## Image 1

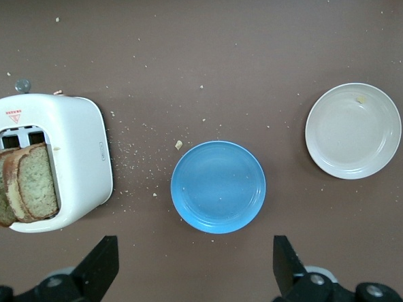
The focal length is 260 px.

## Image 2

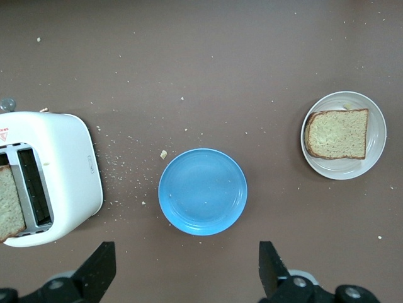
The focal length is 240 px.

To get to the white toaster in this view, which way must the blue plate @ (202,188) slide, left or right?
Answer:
left
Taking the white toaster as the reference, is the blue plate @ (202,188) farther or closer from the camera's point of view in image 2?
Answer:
farther
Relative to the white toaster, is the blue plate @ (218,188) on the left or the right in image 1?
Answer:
right
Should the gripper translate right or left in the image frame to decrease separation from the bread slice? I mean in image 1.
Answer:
left
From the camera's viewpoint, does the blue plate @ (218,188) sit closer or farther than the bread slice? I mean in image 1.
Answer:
farther
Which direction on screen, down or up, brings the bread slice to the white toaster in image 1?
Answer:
up
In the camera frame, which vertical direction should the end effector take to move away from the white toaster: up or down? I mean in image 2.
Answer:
down
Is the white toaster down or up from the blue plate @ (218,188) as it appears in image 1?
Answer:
up
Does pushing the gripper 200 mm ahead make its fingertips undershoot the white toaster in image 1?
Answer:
yes
